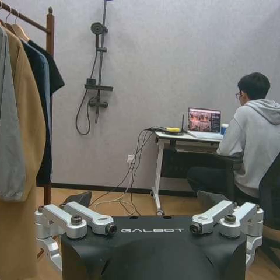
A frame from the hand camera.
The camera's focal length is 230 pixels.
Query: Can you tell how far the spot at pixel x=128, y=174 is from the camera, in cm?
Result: It's 242.9 cm away.
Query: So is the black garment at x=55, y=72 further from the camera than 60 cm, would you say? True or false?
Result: True
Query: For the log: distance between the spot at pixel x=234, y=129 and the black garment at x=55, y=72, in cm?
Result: Estimated: 108.8 cm.
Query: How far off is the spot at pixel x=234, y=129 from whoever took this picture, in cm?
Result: 145.3 cm.
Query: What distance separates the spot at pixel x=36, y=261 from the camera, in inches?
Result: 38.6 in or so.
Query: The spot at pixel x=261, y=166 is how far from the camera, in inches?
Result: Somewhere near 55.7 in.
